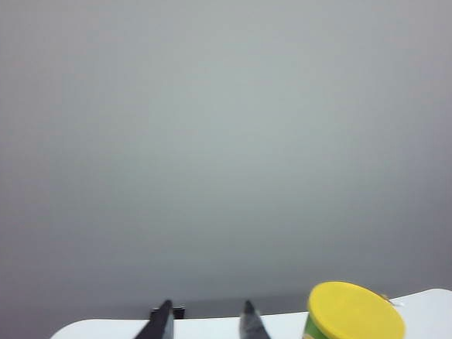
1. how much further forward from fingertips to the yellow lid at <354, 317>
The forward distance from the fingertips along the gripper's pointing direction to the yellow lid at <354, 317> is 10.6 centimetres.
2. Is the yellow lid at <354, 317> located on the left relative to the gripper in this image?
no
